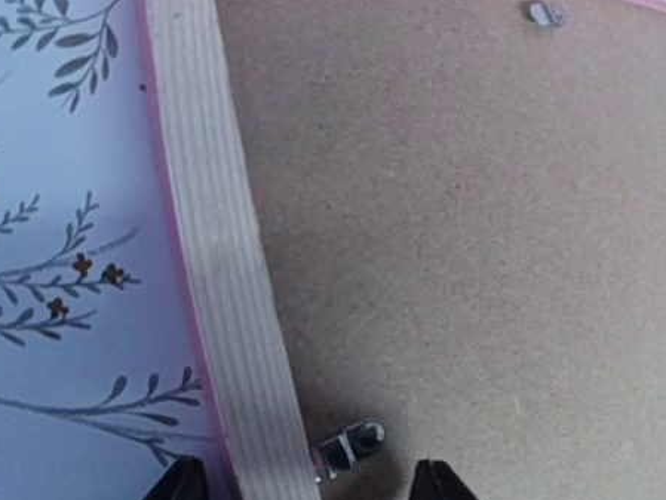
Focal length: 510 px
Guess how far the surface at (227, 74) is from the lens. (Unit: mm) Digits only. 100
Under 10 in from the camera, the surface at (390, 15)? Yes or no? yes
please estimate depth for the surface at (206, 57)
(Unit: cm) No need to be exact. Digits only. 10
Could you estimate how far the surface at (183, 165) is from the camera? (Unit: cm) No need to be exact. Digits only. 9
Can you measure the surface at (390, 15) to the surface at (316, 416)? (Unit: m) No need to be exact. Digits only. 0.10
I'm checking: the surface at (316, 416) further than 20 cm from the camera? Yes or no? no
